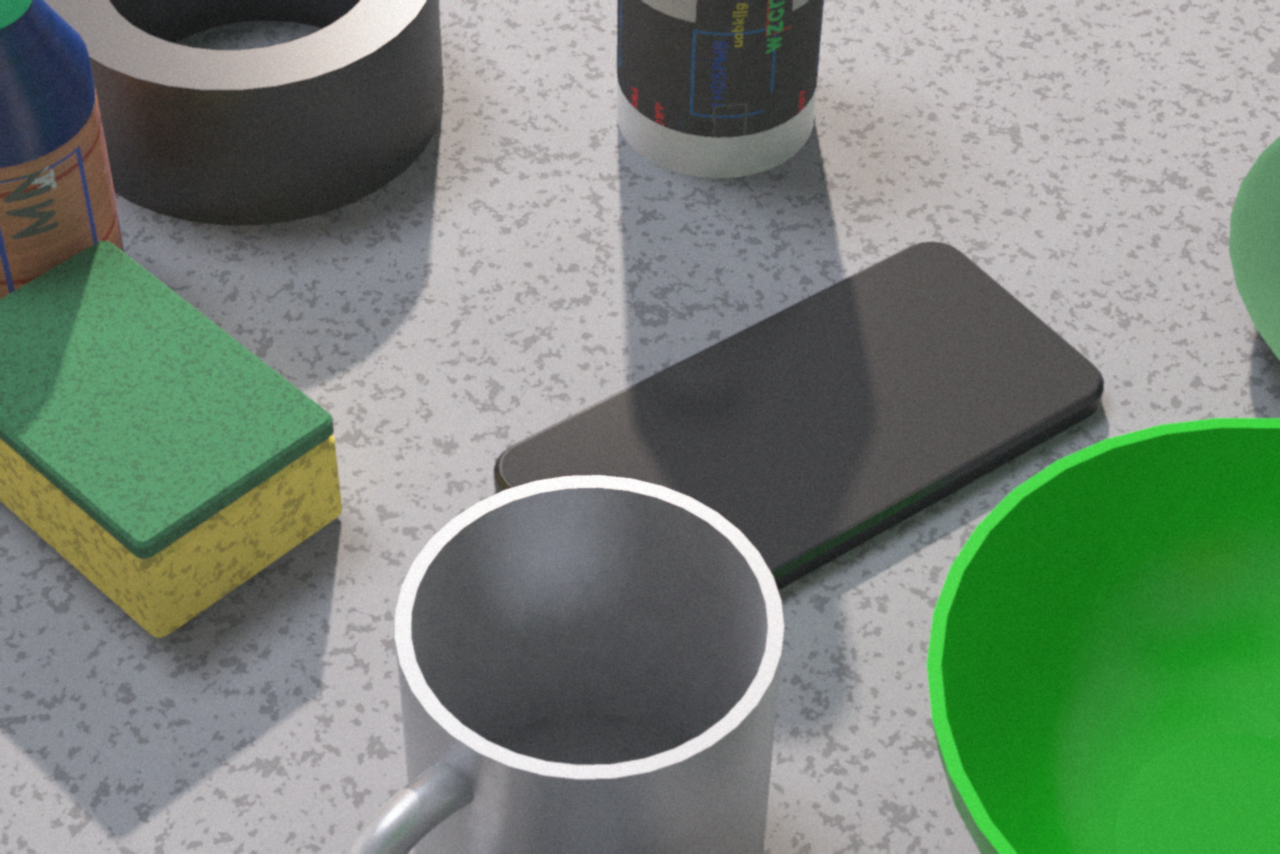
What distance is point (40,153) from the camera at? 0.615 meters
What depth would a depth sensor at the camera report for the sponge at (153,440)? 0.595 meters
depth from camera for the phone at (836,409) 0.643 meters
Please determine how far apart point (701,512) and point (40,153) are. 0.204 meters
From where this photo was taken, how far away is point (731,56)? 0.685 meters
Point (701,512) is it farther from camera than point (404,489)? nope
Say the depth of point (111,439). 0.595 meters
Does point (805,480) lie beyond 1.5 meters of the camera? nope
